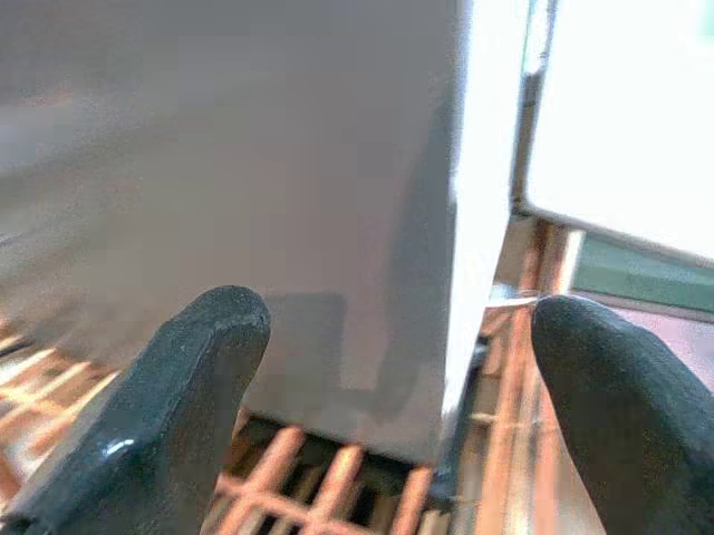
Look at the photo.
### Say which is more distant from the camera: the point at (453, 41) or the point at (171, 480).
A: the point at (171, 480) B: the point at (453, 41)
B

### is the point at (229, 426) further away than 5 centimetres from cam
A: No B: Yes
B

### depth of the point at (441, 318)
A: 9.5 centimetres B: 14.0 centimetres C: 20.5 centimetres
C

### What's the depth to the point at (222, 425)?
A: 15.1 centimetres B: 7.8 centimetres C: 4.1 centimetres D: 29.0 centimetres
B

### what's the real distance the point at (229, 426) to the point at (222, 425)
0.5 centimetres.

### I need the actual distance from the point at (441, 318) to the point at (171, 480), not the on-screen one.
A: 22.4 centimetres B: 15.7 centimetres
B

### Is the point at (382, 389) farther from the camera than the point at (343, 438), or is it the other way around?
A: the point at (382, 389) B: the point at (343, 438)
B

